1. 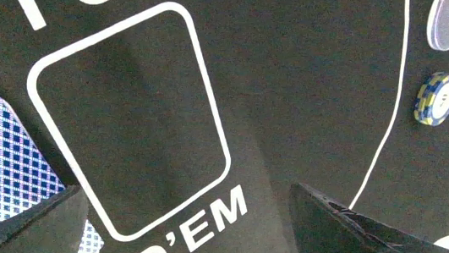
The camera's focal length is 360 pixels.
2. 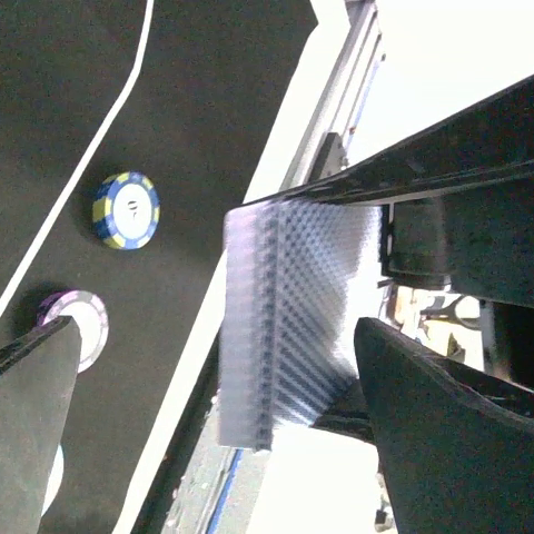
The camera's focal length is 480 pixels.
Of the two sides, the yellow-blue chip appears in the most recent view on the left.
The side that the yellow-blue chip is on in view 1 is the right.
